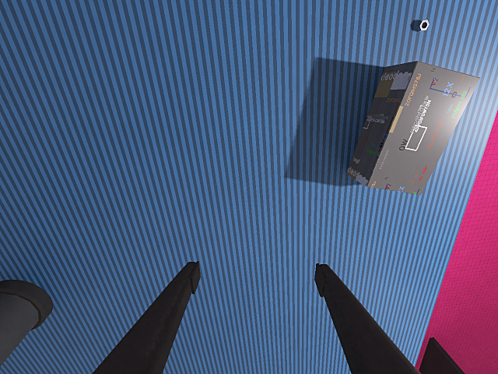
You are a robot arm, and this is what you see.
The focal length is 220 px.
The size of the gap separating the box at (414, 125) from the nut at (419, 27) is 42mm.
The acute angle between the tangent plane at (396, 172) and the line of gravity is 90°.
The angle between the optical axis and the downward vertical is 23°.
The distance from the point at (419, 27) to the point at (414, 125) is 114mm.
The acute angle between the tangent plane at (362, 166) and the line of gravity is 0°.
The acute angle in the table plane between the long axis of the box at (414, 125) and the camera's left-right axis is 79°.
